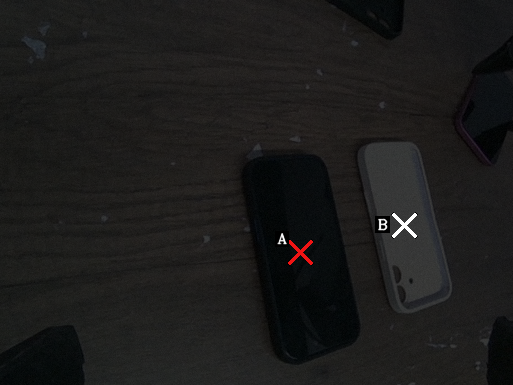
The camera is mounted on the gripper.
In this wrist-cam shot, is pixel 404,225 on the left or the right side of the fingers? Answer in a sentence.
Pixel 404,225 is positioned to the gripper's right.
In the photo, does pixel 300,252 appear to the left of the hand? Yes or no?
No
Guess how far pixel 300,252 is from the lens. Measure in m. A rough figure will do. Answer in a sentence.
The distance between the lens and pixel 300,252 is 0.33 m.
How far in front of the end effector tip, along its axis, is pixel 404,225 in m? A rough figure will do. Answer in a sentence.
Depth-wise, along the approach, pixel 404,225 lies in front of the fingers by 0.29 m.
